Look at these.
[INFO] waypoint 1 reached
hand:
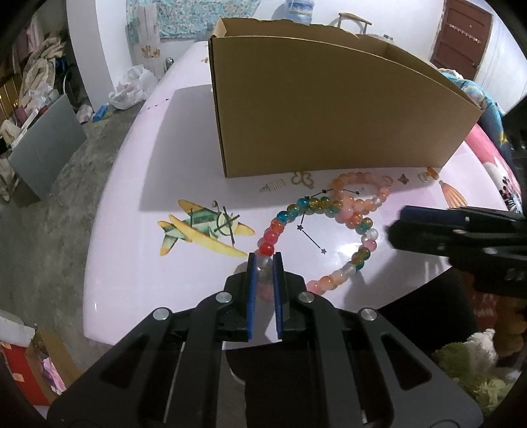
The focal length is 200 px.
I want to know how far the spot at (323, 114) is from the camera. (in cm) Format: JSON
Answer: {"result_cm": 12.2}
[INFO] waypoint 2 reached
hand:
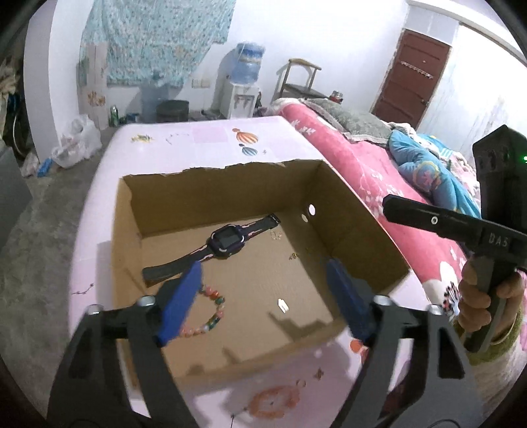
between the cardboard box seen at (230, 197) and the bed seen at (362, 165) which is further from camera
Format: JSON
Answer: {"result": "bed"}
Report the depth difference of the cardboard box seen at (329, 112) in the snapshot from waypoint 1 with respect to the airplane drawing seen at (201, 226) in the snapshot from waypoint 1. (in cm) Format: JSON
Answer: {"result_cm": -2.0}
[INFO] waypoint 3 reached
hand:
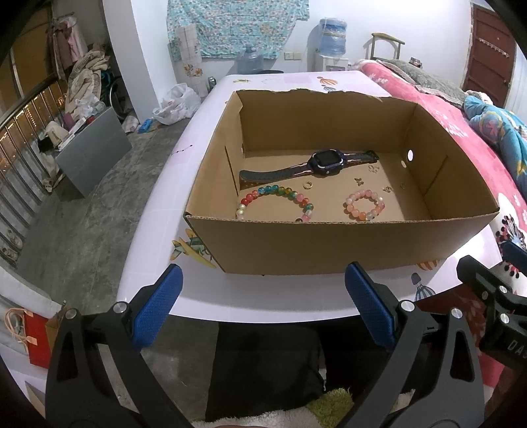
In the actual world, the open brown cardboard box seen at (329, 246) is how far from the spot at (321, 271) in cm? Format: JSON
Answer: {"result_cm": 6.0}
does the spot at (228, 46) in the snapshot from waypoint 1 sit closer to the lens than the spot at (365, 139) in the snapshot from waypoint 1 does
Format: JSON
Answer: {"result": true}
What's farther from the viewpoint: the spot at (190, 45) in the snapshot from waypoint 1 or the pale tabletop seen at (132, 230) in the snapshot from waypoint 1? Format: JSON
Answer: {"result": "spot at (190, 45) in the snapshot from waypoint 1"}
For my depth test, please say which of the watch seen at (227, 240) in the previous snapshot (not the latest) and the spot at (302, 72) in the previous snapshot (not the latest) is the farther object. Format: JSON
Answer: {"result": "spot at (302, 72) in the previous snapshot (not the latest)"}
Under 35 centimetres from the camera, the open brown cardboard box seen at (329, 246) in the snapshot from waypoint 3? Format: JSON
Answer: {"result": true}
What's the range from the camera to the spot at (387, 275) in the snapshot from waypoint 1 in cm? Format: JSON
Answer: {"result_cm": 12.7}
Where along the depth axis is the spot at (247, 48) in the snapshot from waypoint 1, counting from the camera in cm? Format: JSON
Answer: {"result_cm": 7.9}
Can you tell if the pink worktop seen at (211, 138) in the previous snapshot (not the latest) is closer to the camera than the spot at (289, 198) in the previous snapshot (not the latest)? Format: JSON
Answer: {"result": false}
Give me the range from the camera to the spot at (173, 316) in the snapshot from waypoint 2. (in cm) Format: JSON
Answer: {"result_cm": 6.8}
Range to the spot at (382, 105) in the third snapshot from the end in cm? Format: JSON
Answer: {"result_cm": 11.5}
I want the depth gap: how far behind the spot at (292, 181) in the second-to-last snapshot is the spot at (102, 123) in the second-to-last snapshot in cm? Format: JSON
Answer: {"result_cm": 85.3}
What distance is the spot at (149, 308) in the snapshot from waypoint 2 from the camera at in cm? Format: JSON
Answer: {"result_cm": 6.3}
